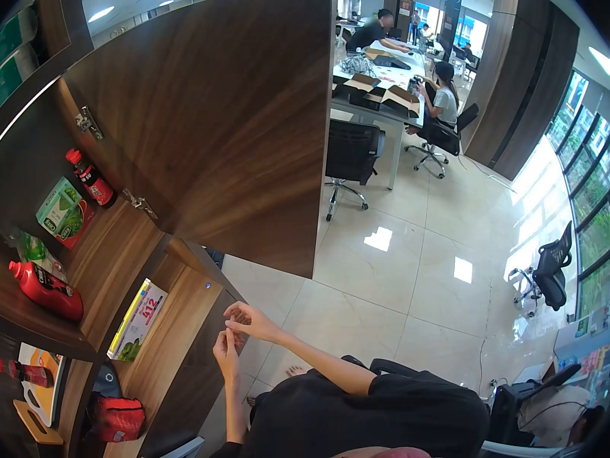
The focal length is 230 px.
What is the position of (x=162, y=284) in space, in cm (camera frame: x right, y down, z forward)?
(-58.5, 23.0, 81.6)

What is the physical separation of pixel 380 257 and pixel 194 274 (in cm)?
141.9

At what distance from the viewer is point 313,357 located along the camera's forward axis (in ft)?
1.439

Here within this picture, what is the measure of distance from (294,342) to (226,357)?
0.160 meters

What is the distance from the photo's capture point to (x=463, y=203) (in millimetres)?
2056

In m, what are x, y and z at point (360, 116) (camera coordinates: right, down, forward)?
(0.476, -0.941, 1.762)

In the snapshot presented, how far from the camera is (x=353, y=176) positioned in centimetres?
143.8

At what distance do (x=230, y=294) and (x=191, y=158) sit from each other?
79.7cm

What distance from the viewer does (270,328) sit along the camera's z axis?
0.477 m

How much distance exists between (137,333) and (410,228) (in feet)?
6.805

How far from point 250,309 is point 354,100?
1.656m

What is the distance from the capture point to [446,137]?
6.005 ft

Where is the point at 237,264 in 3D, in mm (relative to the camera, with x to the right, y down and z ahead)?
(-504, 266, 1691)

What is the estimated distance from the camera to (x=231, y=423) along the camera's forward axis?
1.159ft

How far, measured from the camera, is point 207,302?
809mm

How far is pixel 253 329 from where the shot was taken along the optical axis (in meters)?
0.472

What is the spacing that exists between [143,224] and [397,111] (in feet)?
5.571

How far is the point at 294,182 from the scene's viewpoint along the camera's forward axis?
0.214 meters
